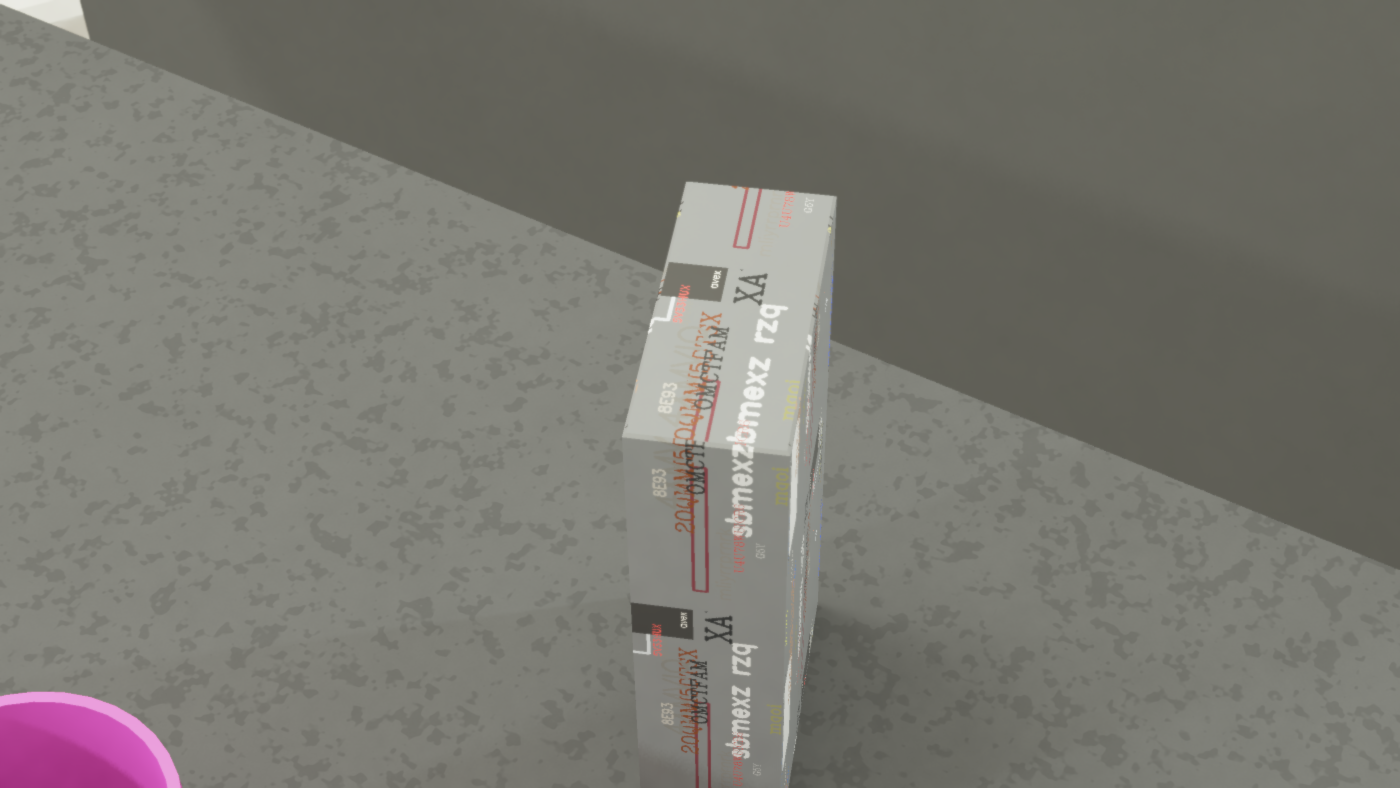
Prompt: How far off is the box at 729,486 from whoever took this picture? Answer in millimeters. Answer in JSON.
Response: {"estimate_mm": 508}

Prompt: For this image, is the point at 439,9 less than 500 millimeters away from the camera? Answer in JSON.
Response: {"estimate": false}

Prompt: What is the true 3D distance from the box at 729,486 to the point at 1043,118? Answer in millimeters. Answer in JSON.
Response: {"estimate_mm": 522}

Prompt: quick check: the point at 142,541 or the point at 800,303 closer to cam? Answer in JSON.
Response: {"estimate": "point at 800,303"}

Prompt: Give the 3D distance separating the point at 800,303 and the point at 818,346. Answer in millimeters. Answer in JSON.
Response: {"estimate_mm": 24}

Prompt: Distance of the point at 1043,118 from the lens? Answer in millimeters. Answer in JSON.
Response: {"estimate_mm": 987}

